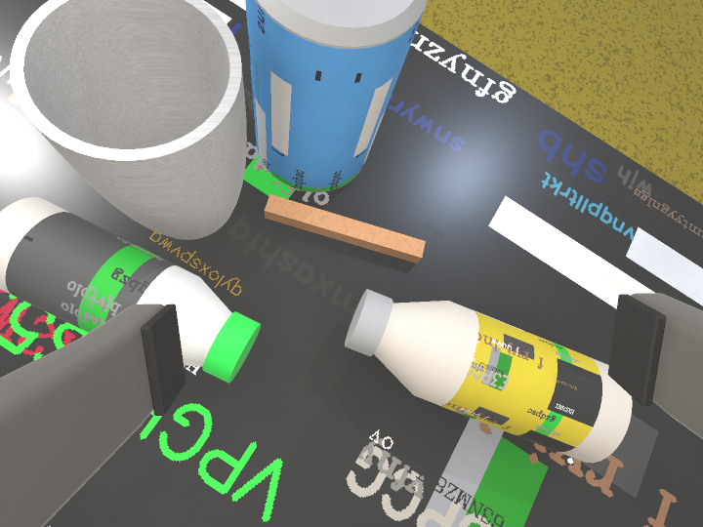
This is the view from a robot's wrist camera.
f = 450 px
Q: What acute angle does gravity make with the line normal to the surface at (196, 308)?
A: Approximately 30 deg.
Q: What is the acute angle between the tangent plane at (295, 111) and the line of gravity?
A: Approximately 0 deg.
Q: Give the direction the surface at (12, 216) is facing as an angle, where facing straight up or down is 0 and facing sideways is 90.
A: Approximately 18 deg.
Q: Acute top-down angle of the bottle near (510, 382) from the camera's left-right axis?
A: Approximately 20 deg.
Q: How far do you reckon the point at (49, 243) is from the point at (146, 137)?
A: Approximately 3 inches.
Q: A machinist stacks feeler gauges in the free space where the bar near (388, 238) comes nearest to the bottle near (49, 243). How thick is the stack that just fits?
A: Approximately 2 inches.
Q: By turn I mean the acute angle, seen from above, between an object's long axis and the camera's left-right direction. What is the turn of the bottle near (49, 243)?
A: Approximately 25 deg.
